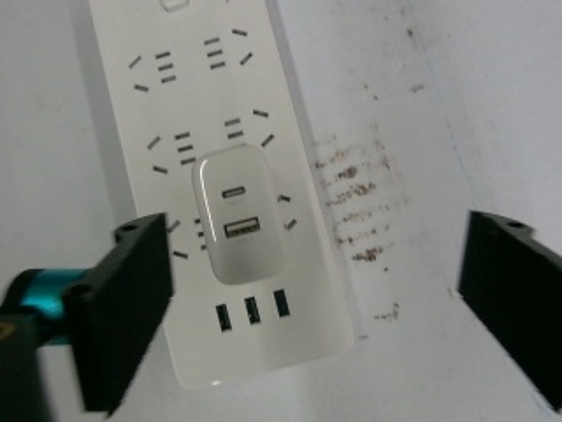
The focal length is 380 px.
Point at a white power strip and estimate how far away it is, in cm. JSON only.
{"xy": [255, 320], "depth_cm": 17.4}
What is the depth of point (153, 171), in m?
0.182
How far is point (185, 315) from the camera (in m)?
0.176
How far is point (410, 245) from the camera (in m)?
0.203
